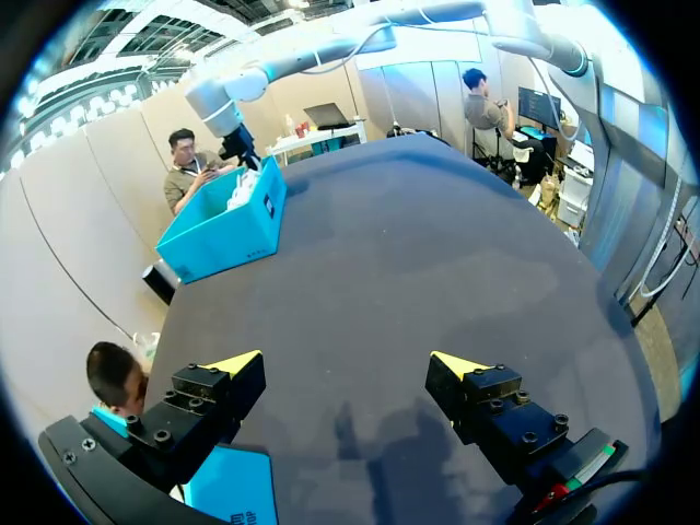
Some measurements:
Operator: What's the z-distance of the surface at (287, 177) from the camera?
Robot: ~0.859 metres
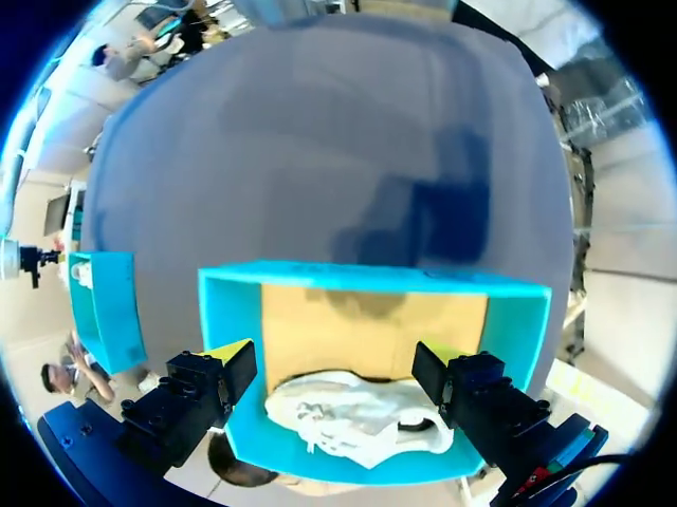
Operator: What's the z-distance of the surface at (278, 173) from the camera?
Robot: ~0.331 metres
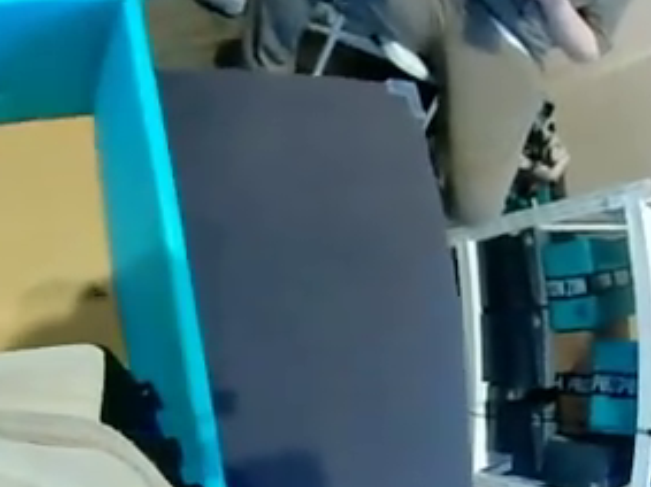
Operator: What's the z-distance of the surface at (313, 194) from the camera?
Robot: ~0.403 metres
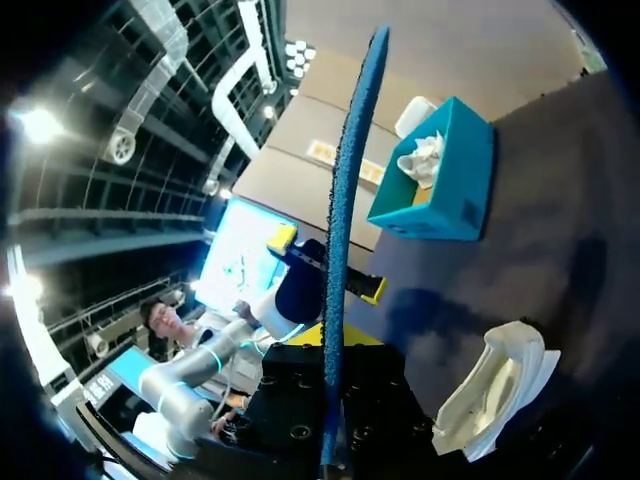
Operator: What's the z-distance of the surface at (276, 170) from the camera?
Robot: ~1.974 metres
